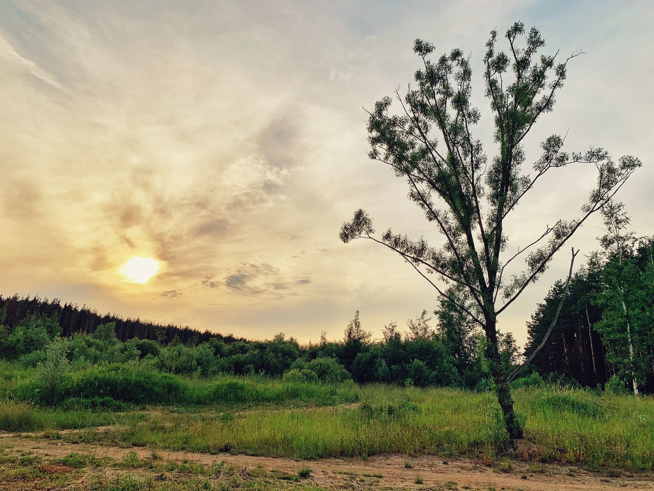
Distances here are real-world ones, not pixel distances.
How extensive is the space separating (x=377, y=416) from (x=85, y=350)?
27174 millimetres

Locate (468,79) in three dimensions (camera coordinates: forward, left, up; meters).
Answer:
(14.67, -5.68, 6.67)

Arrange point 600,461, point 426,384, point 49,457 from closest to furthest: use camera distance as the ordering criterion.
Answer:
point 49,457, point 600,461, point 426,384

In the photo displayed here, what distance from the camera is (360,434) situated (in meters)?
11.8

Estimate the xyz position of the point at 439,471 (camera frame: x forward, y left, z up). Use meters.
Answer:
(9.35, -2.89, -5.78)

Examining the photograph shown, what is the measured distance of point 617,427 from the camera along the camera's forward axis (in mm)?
12750

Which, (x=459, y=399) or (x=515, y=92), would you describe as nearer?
(x=515, y=92)

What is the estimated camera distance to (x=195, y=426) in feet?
42.4

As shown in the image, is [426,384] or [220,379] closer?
[220,379]

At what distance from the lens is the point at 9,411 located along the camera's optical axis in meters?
13.1

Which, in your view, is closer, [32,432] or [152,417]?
[32,432]

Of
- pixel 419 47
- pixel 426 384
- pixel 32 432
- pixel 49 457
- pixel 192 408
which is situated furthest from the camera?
pixel 426 384

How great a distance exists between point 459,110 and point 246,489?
47.3 ft

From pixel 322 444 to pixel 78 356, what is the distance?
86.5 feet

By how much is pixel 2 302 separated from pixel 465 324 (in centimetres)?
8748

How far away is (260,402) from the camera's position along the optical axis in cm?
2055

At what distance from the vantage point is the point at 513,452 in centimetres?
1098

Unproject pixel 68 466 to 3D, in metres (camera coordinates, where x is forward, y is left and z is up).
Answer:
(7.95, 5.63, -4.81)

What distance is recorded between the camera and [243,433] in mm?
11758

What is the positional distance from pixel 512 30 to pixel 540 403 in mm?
16640

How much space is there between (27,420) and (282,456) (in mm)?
9893

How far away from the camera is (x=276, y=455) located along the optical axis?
1027 centimetres

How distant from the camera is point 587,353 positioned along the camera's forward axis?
43.1 metres
